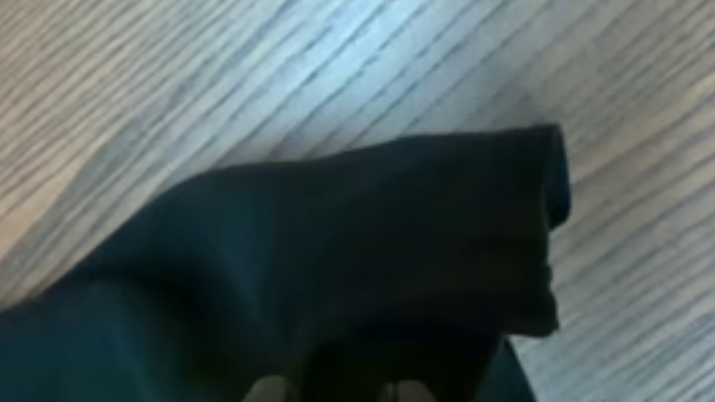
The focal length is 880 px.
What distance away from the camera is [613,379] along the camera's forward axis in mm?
339

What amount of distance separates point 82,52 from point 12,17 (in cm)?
3.3

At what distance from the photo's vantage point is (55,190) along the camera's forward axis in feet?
1.158

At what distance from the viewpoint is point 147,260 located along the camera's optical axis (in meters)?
0.342

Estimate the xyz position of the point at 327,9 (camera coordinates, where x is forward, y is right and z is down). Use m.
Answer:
(0.329, -0.011, -0.073)

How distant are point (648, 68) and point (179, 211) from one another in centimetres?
18.3

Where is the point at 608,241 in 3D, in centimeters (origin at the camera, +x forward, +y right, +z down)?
(33.1, 9.3, 1.4)

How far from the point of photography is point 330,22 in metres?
0.330

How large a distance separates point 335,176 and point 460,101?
0.182 feet

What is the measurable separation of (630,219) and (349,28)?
0.127 metres

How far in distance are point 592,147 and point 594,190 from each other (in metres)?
0.016

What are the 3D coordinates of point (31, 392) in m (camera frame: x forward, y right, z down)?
(0.353, -0.129, 0.075)

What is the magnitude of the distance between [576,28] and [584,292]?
0.099 m

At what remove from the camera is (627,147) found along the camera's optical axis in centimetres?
32.5

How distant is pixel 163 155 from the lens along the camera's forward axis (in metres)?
0.346

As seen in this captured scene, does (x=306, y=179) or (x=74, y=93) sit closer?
(x=306, y=179)

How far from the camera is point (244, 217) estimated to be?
32.2 centimetres

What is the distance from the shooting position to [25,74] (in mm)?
347

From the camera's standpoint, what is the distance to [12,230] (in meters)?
0.358
